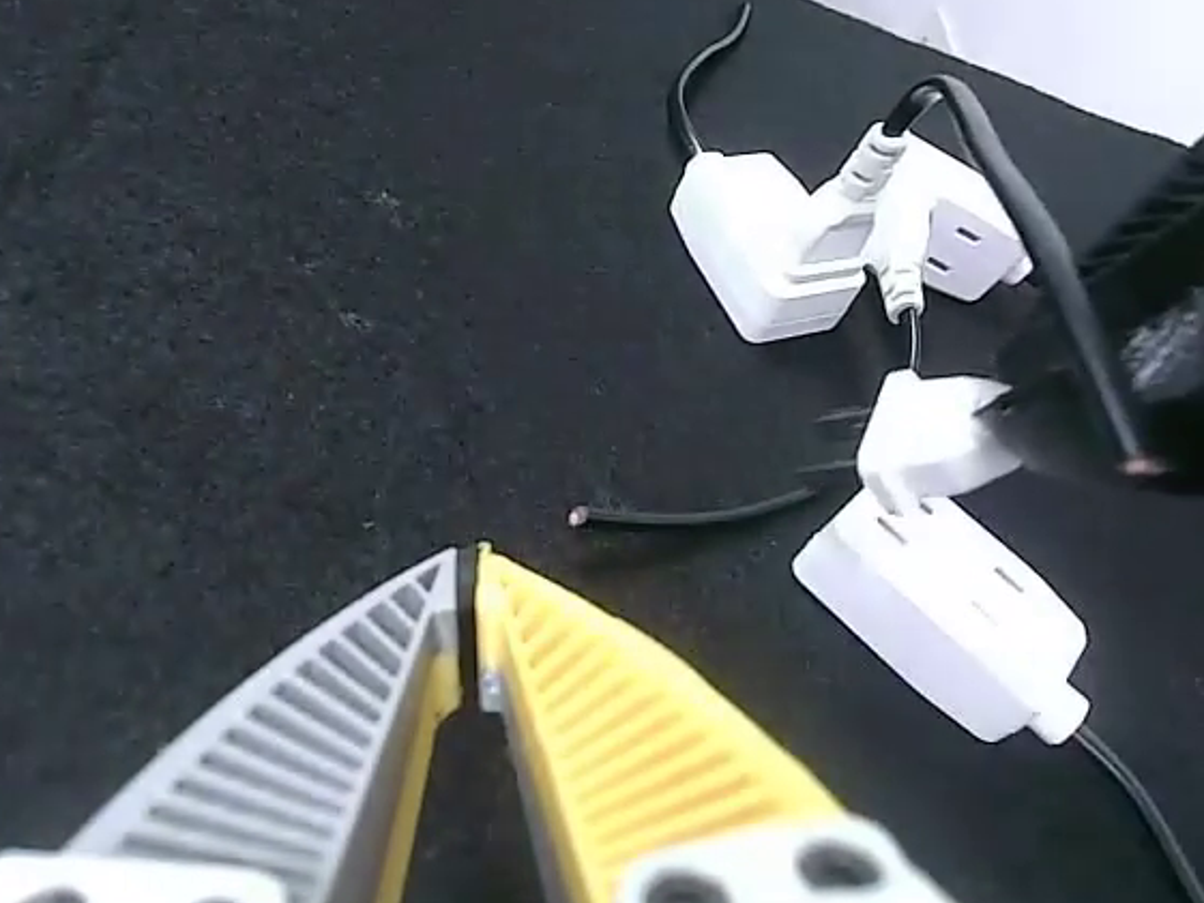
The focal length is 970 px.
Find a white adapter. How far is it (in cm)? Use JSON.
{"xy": [934, 595], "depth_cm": 18.2}
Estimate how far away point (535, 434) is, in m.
0.199
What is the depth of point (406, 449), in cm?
18.6
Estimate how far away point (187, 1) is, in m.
0.246
